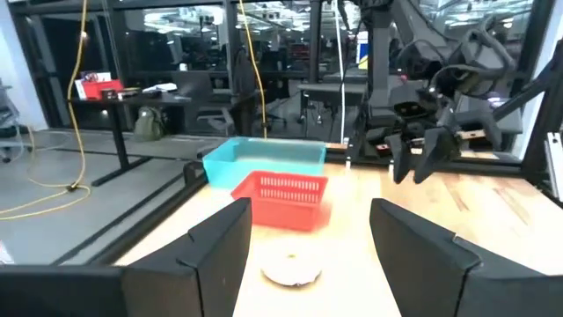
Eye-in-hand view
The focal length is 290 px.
How far in the gripper's pointing direction does the basket at pixel [290, 206] lie beyond the fingertips, in centimeters? Digits only. 32.0
